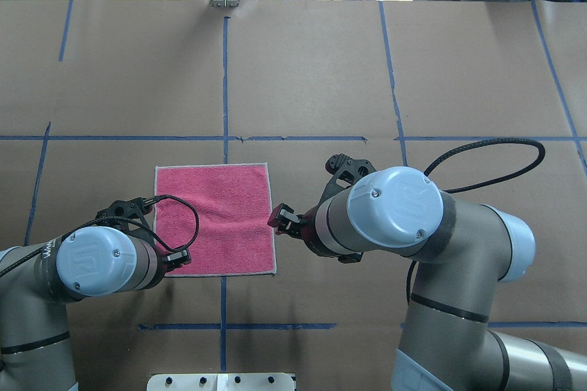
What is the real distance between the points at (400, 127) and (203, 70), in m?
0.482
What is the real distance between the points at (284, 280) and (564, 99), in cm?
79.7
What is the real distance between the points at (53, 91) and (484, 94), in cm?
101.5
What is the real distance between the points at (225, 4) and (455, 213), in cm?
82.5
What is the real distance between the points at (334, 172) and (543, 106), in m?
0.722
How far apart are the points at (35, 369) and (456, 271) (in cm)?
45.9
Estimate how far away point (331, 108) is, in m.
0.930
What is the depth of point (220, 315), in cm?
76.4
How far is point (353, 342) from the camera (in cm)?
75.3
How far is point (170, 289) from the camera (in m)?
0.783
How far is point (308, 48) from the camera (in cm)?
98.6
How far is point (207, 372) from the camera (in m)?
0.723
